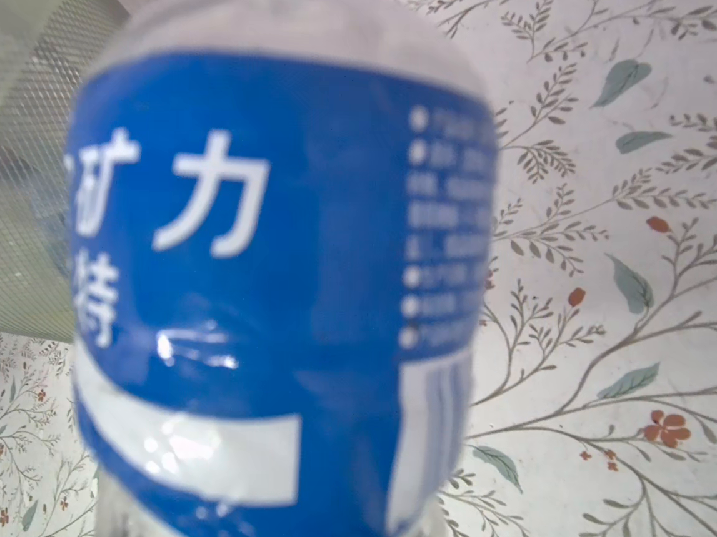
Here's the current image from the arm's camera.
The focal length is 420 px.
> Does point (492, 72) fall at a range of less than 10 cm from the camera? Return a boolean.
False
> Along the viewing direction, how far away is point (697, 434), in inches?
Approx. 8.9 in
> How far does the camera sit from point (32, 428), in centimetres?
Approx. 40.4 cm
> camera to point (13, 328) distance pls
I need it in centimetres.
Approx. 23.7 cm
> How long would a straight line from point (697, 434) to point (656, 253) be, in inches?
Approx. 3.3 in
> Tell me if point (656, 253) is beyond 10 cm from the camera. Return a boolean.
True
